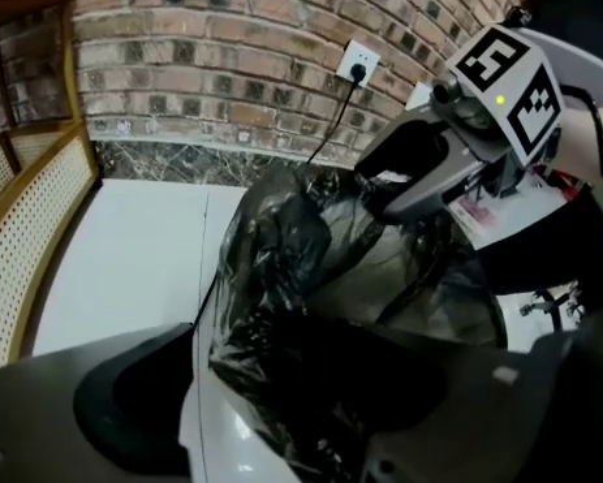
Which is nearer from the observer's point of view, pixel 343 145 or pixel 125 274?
pixel 125 274

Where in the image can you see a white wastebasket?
(236, 458)

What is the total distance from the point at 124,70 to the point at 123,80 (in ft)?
0.069

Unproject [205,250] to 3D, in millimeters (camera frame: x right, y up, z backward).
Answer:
(-200, -21, -379)

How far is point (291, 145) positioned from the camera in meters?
0.504

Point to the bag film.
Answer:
[301,331]

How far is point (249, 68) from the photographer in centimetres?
32.0

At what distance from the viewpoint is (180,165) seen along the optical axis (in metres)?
0.430

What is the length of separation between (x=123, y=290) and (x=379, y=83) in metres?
0.740

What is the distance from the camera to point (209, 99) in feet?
1.132

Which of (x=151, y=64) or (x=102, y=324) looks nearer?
(x=102, y=324)

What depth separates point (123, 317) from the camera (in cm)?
23.6

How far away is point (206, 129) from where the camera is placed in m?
0.398

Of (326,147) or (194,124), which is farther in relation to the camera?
(326,147)

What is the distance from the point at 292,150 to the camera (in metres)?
0.518

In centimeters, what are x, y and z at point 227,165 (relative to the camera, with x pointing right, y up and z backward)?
(-19.5, 20.4, -47.8)

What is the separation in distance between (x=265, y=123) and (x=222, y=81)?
143mm

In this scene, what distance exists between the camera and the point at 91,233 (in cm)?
27.8

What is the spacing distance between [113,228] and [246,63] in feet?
1.529
